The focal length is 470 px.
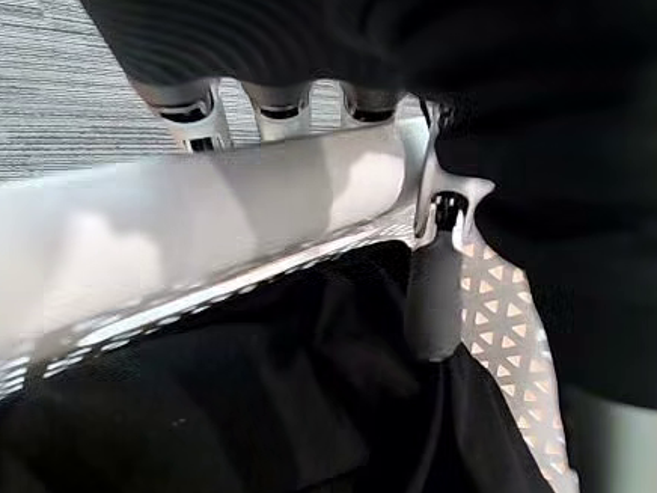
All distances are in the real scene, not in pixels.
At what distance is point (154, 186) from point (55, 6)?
2.340 feet

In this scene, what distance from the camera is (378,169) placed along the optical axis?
0.119 meters

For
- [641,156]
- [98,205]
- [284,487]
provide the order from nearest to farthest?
[641,156]
[98,205]
[284,487]

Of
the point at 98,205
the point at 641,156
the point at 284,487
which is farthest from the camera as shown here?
the point at 284,487

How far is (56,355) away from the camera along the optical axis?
9.9cm

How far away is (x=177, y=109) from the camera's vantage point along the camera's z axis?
0.107 meters

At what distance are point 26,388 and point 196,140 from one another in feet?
0.287

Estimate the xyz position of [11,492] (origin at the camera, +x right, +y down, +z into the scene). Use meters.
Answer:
(-0.085, 0.066, 0.123)

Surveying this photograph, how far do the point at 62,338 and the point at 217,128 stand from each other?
6.6 centimetres

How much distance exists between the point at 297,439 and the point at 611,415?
100 millimetres

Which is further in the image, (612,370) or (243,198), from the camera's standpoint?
(243,198)

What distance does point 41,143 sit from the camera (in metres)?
0.629

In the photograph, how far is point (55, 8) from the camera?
0.653 m

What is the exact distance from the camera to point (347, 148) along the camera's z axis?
0.116 m

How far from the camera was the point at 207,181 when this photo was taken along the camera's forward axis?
0.097 metres

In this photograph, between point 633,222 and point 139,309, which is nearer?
point 633,222

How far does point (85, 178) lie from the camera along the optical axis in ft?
0.287

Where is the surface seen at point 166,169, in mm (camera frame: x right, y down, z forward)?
(-32, -15, 95)

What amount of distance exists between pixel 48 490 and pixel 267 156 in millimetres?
109

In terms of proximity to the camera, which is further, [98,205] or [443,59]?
[98,205]

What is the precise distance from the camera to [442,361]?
0.470 ft

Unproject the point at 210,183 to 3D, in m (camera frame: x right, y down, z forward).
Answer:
(-0.024, -0.013, 0.098)

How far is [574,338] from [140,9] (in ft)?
0.250
